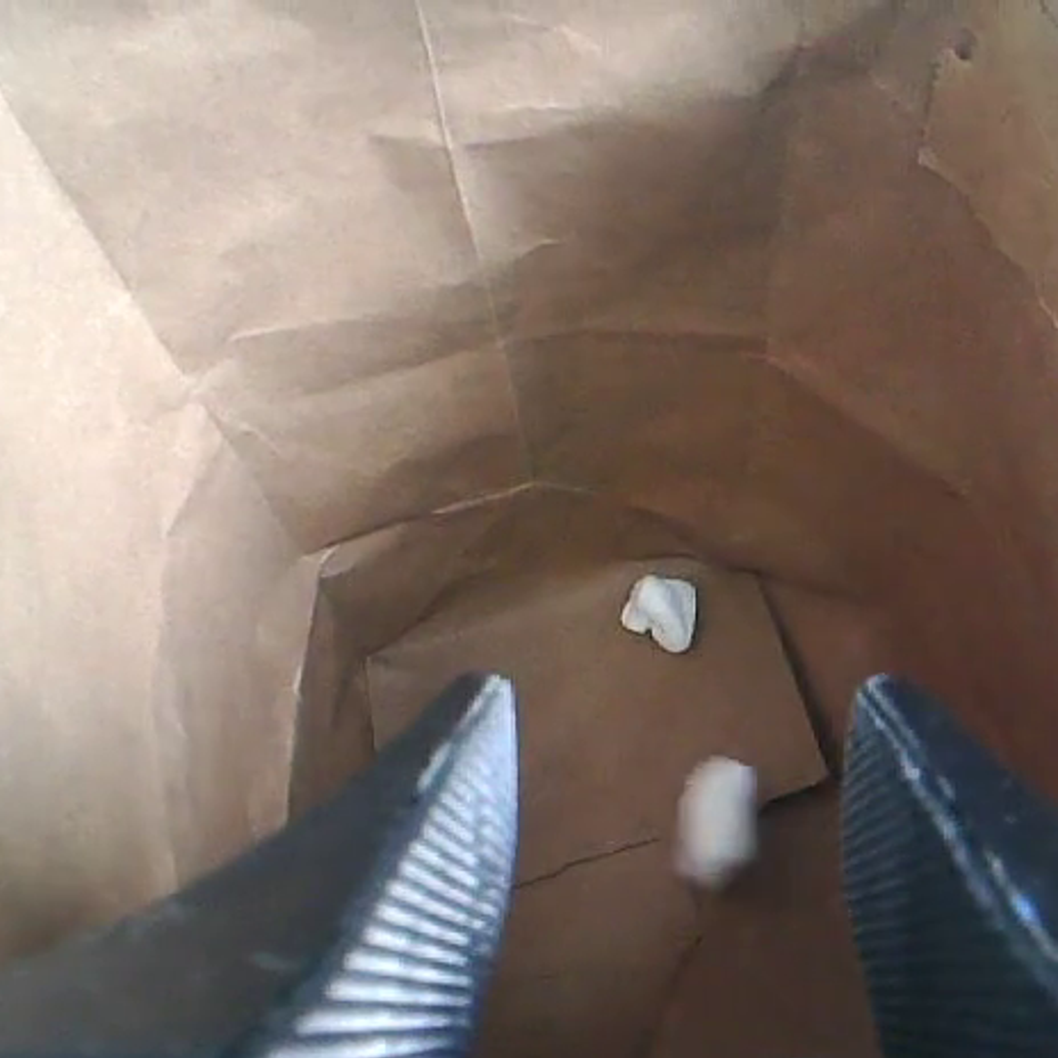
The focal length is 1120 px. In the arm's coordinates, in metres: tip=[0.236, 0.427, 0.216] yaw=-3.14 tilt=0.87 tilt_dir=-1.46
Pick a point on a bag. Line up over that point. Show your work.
Bag: at (621, 340)
Spot straight below the gripper: (744, 1011)
Error right in the picture ≈ -0.024 m
Error up in the picture ≈ 0.145 m
Picture right, in the arm's axes = (cos(yaw), sin(yaw)) = (cos(-3.14), sin(-3.14)) = (-1.000, -0.002)
Picture up, in the arm's axes = (-sin(yaw), cos(yaw)) = (0.002, -1.000)
Move = error right × picture right + error up × picture up = -0.024 × (-1.000, -0.002) + 0.145 × (0.002, -1.000) = (0.024, -0.145) m
Goal = tip + move = (0.236, 0.427) + (0.024, -0.145) = (0.260, 0.282) m
Length of the move = √(0.024² + (-0.145)²) = 0.147 m
Already lined up (within 0.02 m)? 0.147 ≥ 0.02, so no
